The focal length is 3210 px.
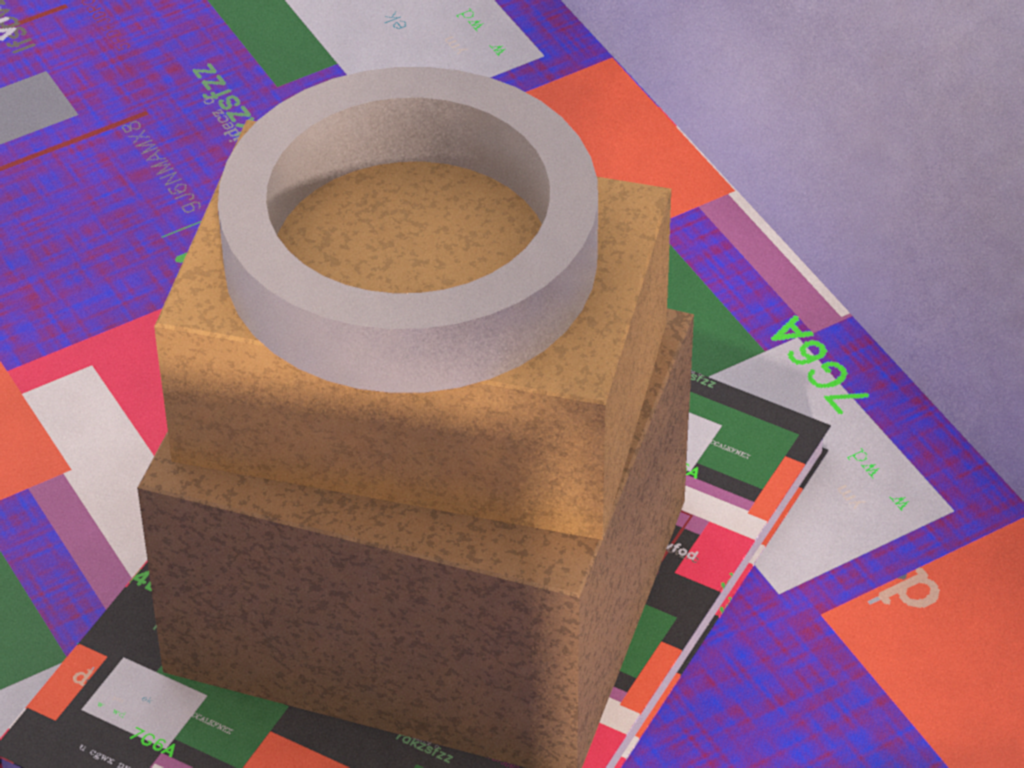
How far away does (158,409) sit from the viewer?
104.6cm

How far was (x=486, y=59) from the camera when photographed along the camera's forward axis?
1.16 m

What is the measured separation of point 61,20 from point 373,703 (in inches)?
14.11

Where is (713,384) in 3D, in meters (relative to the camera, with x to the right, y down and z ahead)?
(0.065, 0.000, 1.034)

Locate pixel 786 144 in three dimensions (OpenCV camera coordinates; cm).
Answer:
(9.1, -8.0, 106.7)

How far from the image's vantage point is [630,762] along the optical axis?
3.108 feet

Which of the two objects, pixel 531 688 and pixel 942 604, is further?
pixel 942 604

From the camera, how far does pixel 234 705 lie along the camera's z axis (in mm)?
947

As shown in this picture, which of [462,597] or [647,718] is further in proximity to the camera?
[647,718]

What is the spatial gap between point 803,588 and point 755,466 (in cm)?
4.3

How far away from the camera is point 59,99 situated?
45.25 inches

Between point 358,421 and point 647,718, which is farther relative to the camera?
point 647,718

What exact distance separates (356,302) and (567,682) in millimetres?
135

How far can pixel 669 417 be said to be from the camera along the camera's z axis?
938 millimetres

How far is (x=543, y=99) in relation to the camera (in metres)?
1.15

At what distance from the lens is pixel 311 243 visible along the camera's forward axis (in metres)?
0.88

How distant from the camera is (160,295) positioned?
3.548 ft

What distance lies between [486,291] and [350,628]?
127 mm

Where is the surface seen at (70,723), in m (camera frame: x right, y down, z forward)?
(-0.130, 0.100, 0.943)

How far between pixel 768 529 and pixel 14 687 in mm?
238

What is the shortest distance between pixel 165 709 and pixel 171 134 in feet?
0.87
